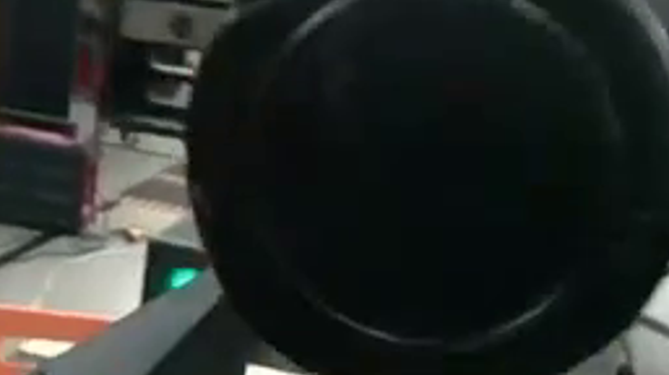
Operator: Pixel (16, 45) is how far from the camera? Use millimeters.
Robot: 4125 mm
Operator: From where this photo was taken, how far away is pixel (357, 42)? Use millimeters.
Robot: 89 mm
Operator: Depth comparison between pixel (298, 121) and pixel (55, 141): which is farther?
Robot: Pixel (55, 141)
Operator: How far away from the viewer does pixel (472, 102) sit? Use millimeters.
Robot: 89 mm
